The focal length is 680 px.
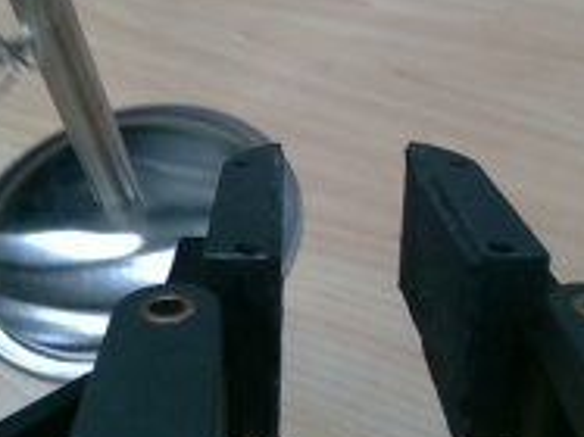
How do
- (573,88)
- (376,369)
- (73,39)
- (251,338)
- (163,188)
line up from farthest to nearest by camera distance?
(573,88), (163,188), (376,369), (73,39), (251,338)

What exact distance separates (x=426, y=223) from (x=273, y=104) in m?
0.25

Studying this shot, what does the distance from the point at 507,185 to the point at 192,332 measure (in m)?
0.24

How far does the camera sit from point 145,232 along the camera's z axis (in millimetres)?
277

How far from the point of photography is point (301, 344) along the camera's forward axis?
250 mm

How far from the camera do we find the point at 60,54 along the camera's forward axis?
0.726 feet

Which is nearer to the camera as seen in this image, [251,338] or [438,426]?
[251,338]

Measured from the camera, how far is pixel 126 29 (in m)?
0.39

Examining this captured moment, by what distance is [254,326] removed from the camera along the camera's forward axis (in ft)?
0.25

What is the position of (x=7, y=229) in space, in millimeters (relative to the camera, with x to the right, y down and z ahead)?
(-121, 4, 288)

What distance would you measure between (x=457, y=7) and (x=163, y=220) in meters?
0.21

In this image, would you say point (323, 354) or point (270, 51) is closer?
point (323, 354)

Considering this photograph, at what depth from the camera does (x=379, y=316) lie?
254 mm

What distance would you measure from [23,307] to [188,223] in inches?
2.80

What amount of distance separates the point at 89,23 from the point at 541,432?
0.38 meters

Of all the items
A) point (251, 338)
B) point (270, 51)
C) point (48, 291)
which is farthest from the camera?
point (270, 51)

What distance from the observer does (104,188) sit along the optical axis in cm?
27.2

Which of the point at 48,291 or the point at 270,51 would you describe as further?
the point at 270,51

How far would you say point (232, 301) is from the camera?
0.250 ft

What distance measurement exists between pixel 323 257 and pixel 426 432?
3.05 inches

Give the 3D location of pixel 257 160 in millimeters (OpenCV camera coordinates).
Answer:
(-5, -9, 100)

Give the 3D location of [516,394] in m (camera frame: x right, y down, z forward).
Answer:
(0.026, 0.020, 0.080)

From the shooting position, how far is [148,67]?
362 mm
